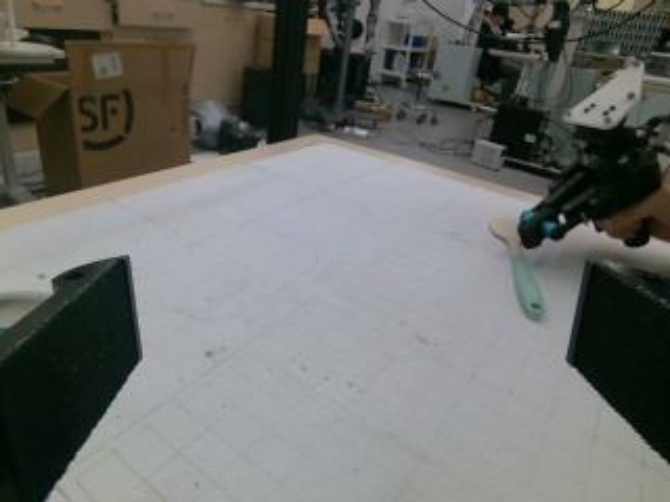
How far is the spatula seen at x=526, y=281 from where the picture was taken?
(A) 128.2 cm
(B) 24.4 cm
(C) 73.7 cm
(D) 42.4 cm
D
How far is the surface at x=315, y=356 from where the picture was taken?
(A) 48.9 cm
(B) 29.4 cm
B
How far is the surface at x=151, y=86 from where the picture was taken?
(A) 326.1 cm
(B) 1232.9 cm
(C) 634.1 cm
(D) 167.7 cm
D
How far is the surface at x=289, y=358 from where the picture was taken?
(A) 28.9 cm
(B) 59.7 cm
A
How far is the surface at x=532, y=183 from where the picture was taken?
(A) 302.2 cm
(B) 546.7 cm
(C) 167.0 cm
A
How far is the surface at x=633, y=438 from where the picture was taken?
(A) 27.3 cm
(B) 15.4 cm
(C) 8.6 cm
A
